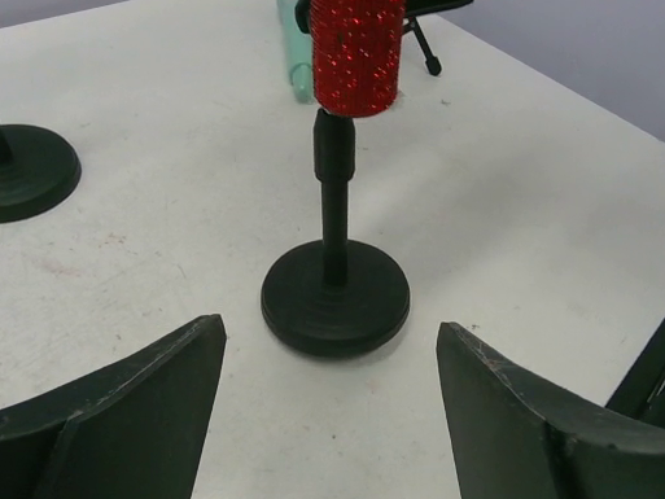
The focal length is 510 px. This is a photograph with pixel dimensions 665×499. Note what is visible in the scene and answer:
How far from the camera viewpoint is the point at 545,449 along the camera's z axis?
0.220 feet

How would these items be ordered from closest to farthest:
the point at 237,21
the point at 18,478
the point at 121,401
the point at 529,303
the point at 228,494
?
the point at 18,478 < the point at 121,401 < the point at 228,494 < the point at 529,303 < the point at 237,21

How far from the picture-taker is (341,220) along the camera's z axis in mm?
318

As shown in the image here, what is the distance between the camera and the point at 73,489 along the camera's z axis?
7.0 cm

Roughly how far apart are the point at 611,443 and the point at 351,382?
0.975ft

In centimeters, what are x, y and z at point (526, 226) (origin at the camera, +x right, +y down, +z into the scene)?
(18.5, -2.2, 48.0)

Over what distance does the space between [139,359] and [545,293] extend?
38.9 centimetres

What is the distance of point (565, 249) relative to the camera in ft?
1.526

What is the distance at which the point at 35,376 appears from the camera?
1.059ft

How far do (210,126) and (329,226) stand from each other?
25.2cm

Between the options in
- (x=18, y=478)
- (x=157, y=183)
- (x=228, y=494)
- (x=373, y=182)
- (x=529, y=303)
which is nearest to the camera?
(x=18, y=478)

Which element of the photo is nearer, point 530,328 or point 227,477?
point 227,477

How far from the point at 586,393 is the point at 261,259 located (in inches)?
10.53

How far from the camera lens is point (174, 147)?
486 mm

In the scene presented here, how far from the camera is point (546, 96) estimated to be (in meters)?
0.646

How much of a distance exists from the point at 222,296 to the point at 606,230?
0.371 meters

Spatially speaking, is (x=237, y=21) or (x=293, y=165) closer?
(x=293, y=165)

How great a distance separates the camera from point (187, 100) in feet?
1.767

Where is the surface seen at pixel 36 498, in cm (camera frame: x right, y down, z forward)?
(-3.7, 3.1, 6.2)

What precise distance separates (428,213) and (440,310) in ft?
0.358

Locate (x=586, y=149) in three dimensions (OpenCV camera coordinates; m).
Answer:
(0.292, -0.114, 0.580)

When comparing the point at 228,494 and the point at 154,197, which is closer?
the point at 228,494

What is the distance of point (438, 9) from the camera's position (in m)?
0.255
